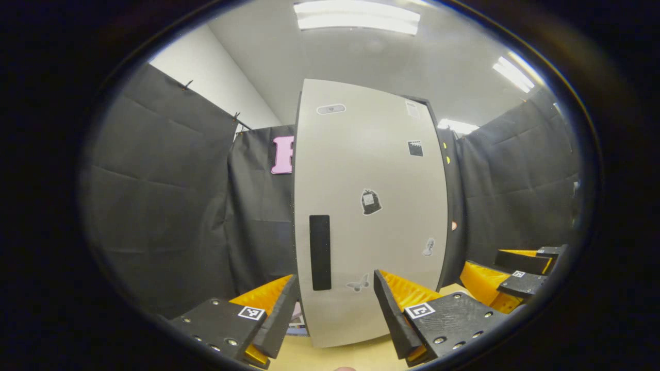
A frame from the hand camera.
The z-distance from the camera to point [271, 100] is 243.9 cm.
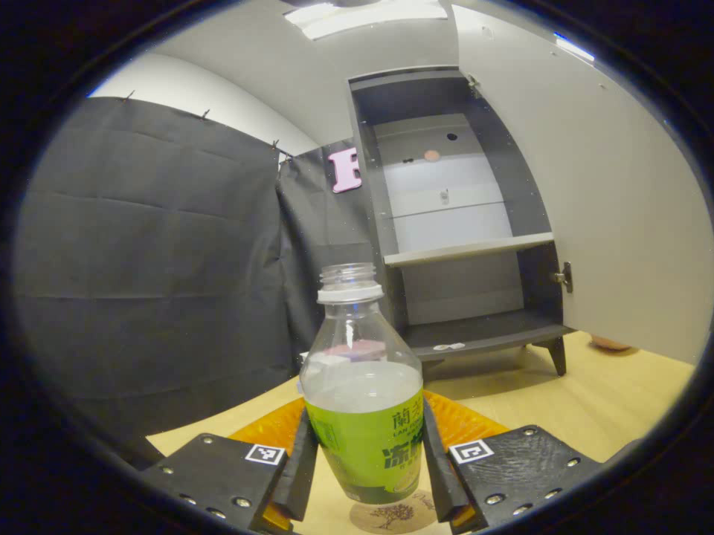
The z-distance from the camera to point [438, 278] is 69.9 cm.
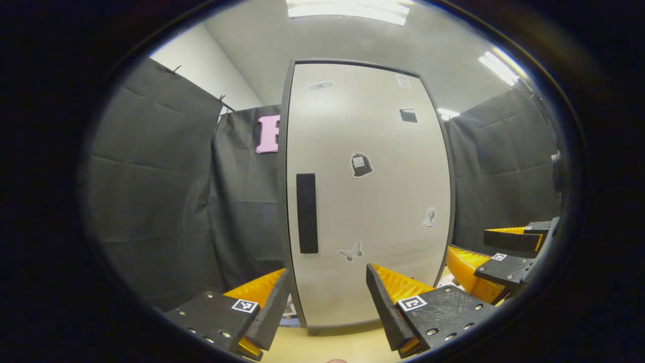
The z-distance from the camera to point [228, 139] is 99.7 cm.
